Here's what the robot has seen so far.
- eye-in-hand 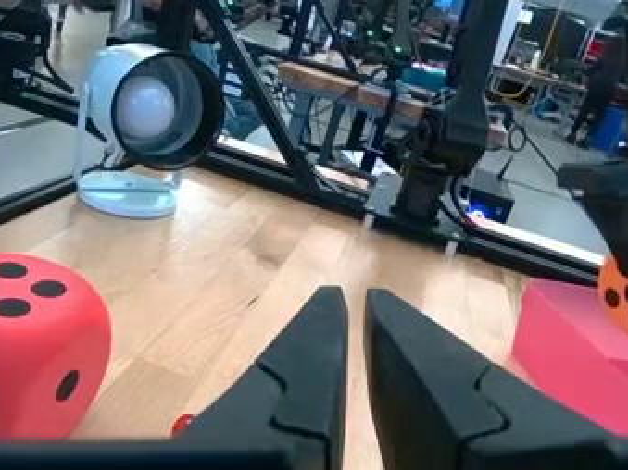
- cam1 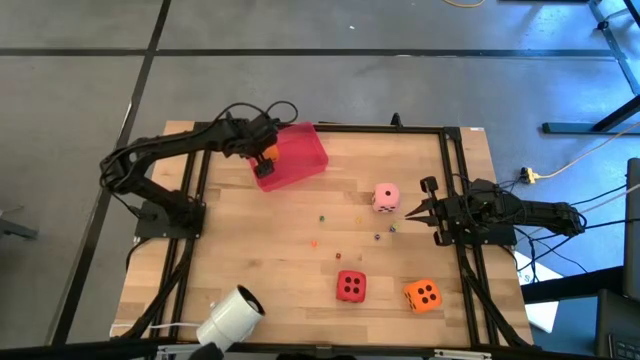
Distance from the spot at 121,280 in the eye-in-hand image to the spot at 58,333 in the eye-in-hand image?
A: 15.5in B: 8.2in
B

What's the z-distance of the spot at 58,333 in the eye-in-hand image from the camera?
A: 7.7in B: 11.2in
B

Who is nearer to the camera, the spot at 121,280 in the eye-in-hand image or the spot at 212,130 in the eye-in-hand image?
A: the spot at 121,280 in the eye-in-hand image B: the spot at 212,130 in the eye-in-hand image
A

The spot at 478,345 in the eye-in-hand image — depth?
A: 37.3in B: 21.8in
B

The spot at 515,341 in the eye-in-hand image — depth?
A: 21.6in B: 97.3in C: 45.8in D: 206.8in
A

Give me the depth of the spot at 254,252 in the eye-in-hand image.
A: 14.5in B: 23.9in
B

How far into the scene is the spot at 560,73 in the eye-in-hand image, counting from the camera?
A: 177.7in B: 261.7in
A

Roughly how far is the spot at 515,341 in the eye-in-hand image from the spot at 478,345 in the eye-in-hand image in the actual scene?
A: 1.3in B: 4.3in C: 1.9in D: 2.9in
A

